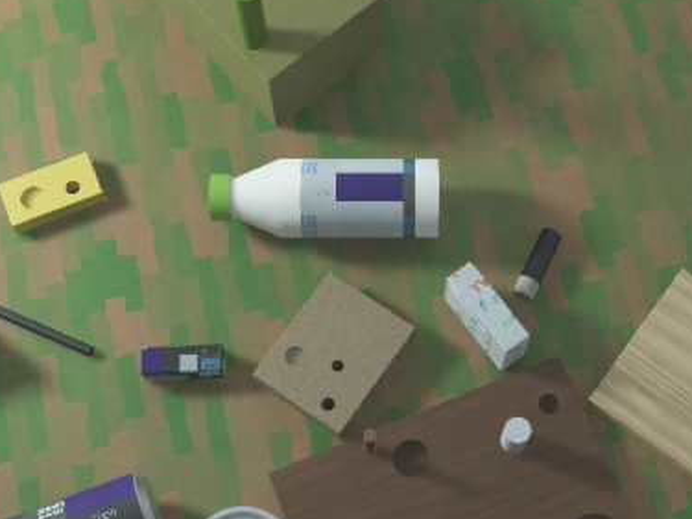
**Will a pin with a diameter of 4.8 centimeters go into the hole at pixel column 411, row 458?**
No.

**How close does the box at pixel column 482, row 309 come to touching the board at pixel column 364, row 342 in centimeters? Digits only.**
3.1

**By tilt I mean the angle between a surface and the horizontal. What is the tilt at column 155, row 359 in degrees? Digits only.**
0

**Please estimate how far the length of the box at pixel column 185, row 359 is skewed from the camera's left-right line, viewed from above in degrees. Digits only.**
2

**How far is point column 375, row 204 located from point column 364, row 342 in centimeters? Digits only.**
8.9

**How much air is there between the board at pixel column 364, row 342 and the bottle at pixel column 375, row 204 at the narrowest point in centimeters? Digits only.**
2.3

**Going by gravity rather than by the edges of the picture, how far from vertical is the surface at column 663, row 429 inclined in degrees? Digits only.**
90

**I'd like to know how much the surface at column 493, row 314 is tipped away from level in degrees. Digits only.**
1

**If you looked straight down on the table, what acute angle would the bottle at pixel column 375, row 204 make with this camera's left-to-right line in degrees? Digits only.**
1

